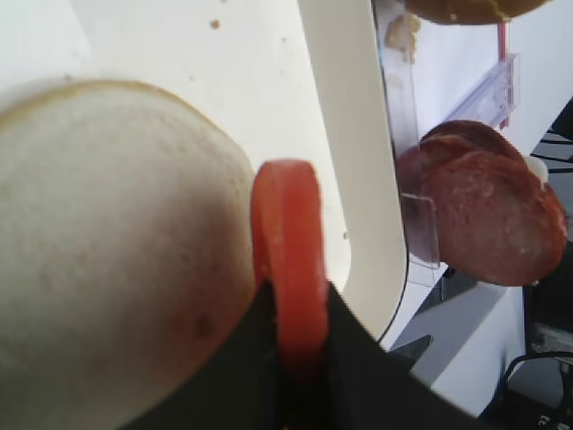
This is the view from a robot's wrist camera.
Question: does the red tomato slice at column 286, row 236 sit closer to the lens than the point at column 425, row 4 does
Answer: Yes.

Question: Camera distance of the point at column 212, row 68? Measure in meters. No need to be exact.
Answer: 0.15 meters.

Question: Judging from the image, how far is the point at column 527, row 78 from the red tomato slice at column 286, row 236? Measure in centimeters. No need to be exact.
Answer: 34 centimeters.

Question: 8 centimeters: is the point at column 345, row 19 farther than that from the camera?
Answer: Yes.

